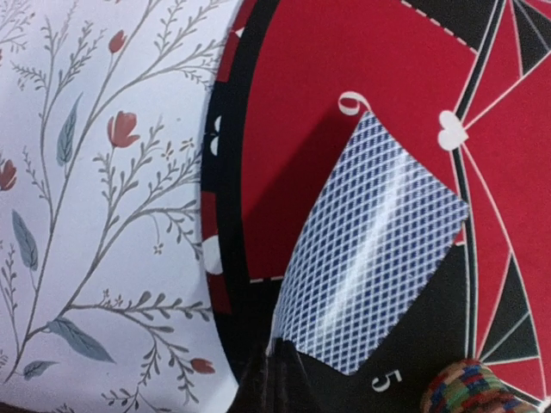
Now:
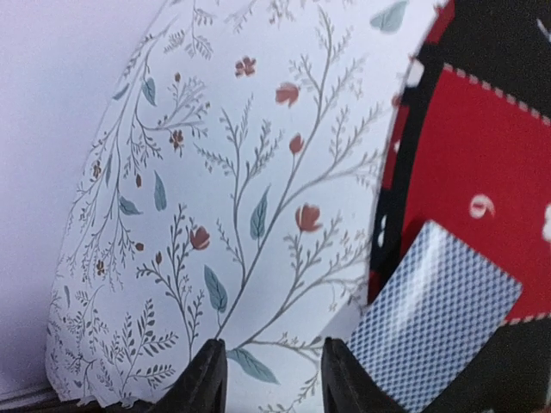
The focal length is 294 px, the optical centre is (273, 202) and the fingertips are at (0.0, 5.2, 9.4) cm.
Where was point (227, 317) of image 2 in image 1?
[41, 276]
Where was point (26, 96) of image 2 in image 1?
out of view
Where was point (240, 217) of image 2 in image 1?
[47, 139]
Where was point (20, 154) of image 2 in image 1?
out of view
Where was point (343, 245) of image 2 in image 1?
[165, 161]
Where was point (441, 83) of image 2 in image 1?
out of view
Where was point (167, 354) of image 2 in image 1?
out of view
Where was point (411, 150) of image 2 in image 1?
[258, 33]
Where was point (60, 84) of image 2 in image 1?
out of view
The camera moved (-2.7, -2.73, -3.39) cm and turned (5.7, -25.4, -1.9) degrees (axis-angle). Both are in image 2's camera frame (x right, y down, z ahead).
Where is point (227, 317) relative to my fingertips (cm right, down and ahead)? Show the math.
Same point in image 1: (41, 276)
Lens distortion: significant, but it mostly cancels in the depth
Corrected for the turn = (41, 276) rotated by (-5.7, 25.4, 1.9) degrees = (201, 286)
Parallax in y = 286 - 317 = -31 px
Pixels from centre = 286 - 202 = 84 px
Depth = (focal length · move down - pixels from centre · move ahead) / parallax = (294 · (-2.73) - 84 · (-3.39)) / (-31) = (-802.62 - (-284.76)) / (-31) = -517.86 / (-31) = 16.7 cm
Right of the camera ≈ -2.8 cm
Down from the camera ≈ 6.9 cm
From the fingertips = (right, down, depth) - fingertips = (-2.8, 6.9, 16.7) - (0.0, 5.2, 9.4) = (-2.8, 1.7, 7.3) cm
If I closed now, would that point be between the fingertips? no
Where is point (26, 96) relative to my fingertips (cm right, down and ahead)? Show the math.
Same point in image 1: out of view, so can't triangulate
Depth by eye ≈ 17.6 cm
Right of the camera ≈ -20.9 cm
Down from the camera ≈ -9.0 cm
From the fingertips = (right, down, depth) - fingertips = (-20.9, -9.0, 17.6) - (0.0, 5.2, 9.4) = (-20.9, -14.2, 8.2) cm
If I closed now, would that point be between the fingertips? no
